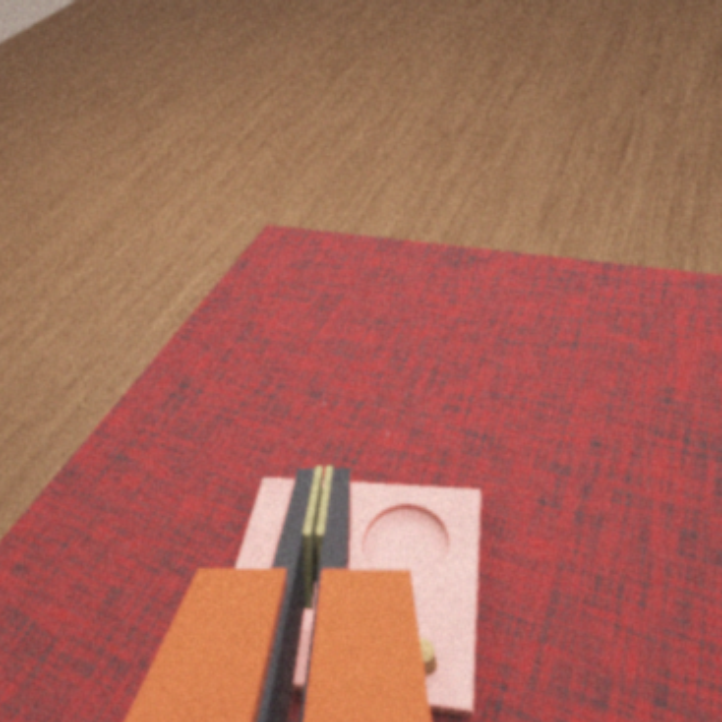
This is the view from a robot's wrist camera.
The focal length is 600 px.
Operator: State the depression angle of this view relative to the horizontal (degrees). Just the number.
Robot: 45
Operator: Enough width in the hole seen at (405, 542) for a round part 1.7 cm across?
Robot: Yep
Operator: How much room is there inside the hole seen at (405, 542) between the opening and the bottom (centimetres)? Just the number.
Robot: 0.4
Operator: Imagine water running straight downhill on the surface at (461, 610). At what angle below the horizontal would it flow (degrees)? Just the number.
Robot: 0
